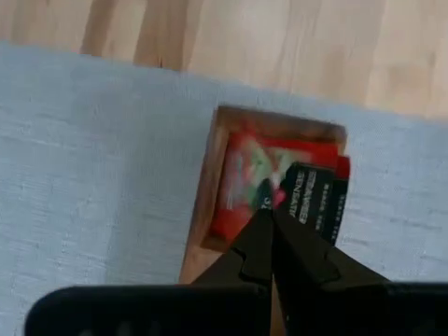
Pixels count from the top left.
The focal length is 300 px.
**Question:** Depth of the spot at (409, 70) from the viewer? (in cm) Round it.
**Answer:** Around 21 centimeters

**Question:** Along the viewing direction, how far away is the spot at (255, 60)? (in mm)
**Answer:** Around 229 millimeters

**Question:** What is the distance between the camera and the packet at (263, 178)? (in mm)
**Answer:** Around 176 millimeters

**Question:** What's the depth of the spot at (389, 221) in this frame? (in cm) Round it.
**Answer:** Around 21 centimeters

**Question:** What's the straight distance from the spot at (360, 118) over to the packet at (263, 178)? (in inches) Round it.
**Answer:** Around 4 inches

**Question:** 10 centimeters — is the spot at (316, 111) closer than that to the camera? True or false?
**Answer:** False

